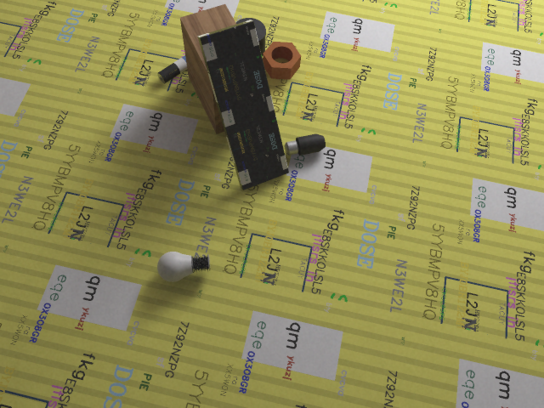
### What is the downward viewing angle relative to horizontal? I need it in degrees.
64 degrees

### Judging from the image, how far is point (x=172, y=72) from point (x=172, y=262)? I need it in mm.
238mm

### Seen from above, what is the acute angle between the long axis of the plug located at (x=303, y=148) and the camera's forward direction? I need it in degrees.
71 degrees

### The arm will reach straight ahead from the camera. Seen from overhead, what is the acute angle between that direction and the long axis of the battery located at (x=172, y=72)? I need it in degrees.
43 degrees

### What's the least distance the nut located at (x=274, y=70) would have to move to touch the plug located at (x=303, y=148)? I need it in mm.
87mm

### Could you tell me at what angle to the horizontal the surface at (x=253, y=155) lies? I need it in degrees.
53 degrees

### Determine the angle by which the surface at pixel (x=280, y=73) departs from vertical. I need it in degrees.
0 degrees

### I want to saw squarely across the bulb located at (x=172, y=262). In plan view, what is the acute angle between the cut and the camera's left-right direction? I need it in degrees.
77 degrees

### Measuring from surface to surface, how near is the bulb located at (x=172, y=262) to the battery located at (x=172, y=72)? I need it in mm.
213mm

